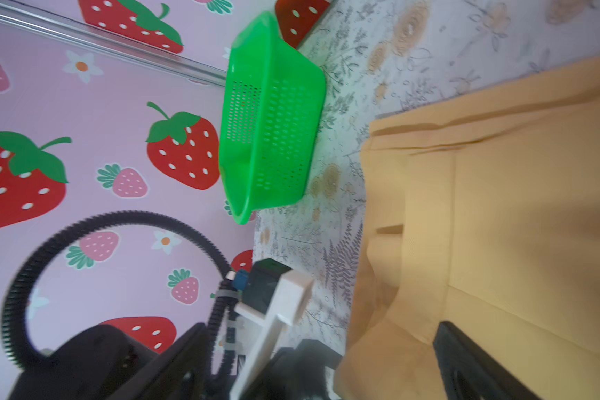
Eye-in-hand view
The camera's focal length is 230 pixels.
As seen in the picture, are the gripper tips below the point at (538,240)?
Yes.
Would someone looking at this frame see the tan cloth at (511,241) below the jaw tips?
No.
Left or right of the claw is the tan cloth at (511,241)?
Right, as far as I can tell.
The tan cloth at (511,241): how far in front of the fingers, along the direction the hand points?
I'd say 0.046 metres.
